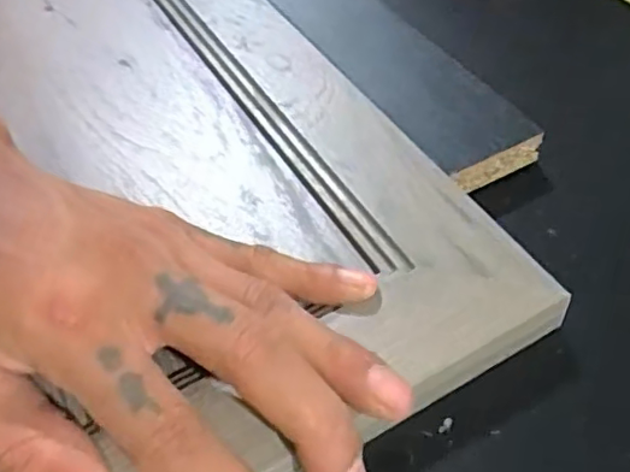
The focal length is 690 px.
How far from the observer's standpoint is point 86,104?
1.051ft

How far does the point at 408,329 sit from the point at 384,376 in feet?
0.088

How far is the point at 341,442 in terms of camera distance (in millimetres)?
187

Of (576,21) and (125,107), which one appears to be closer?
(125,107)

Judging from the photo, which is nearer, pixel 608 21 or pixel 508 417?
pixel 508 417

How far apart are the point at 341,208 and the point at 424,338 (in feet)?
0.219

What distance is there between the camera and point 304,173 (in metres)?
0.280

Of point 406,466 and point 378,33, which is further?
point 378,33

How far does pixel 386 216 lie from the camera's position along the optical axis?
0.841ft

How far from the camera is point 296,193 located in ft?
0.906

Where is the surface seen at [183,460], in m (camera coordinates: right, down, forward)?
(-0.033, 0.057, 0.180)

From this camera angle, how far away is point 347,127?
29.1 centimetres

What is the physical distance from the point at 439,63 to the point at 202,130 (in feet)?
0.374

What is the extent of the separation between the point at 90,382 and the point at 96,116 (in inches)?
6.51

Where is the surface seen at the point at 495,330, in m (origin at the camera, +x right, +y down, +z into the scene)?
(0.058, 0.030, 0.220)

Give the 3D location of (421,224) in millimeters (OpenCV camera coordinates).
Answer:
(39, -4, 252)

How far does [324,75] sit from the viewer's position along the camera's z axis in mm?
315

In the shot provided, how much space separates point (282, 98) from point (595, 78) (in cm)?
15.6

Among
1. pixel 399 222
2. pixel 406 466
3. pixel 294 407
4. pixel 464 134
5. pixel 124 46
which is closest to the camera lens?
pixel 294 407

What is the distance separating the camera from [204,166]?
0.292 metres

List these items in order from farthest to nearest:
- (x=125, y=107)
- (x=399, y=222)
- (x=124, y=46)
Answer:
(x=124, y=46) > (x=125, y=107) > (x=399, y=222)

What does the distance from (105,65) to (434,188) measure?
182 mm

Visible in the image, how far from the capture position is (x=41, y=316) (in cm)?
18.2
